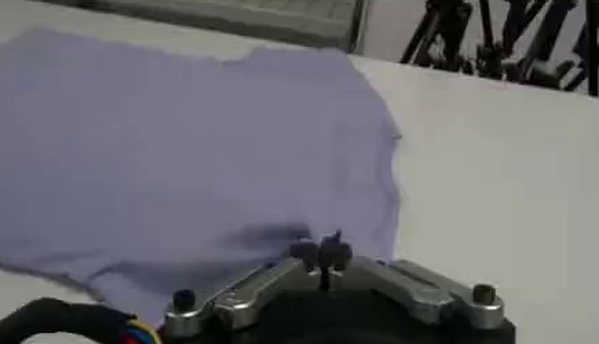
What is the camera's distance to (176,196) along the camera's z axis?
1.348 feet

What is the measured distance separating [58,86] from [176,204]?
0.916 feet

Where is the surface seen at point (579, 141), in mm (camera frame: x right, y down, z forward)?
(363, -40, 581)

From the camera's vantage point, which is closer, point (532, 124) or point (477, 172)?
point (477, 172)

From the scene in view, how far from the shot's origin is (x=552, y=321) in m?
0.34

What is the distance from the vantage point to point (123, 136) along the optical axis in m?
0.48

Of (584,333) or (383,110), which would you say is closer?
(584,333)

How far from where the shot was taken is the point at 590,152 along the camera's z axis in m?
0.56

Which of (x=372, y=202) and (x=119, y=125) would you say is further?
(x=119, y=125)

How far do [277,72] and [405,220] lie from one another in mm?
333

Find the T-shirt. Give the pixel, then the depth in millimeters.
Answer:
(139, 153), 456 millimeters

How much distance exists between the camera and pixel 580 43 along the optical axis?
1.23 meters

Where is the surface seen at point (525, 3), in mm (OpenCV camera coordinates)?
(559, -417, 1097)

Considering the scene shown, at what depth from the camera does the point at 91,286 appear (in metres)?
0.32

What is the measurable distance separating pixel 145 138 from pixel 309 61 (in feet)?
1.04

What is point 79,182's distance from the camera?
0.41 metres

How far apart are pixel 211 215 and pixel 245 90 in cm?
25.1

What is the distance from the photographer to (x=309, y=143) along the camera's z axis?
502 millimetres
